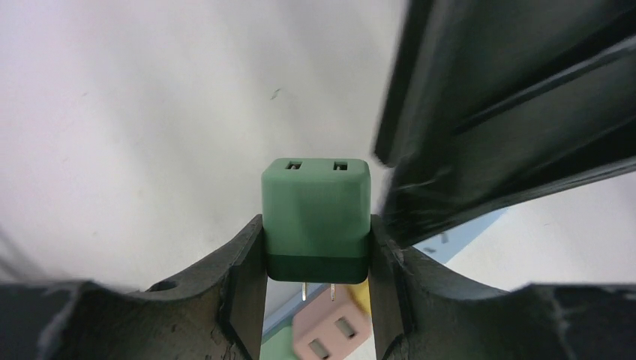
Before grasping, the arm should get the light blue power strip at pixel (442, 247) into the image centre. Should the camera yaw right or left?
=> right
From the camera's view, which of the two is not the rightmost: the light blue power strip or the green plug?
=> the green plug
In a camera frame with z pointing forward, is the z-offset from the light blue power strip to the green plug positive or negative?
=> negative
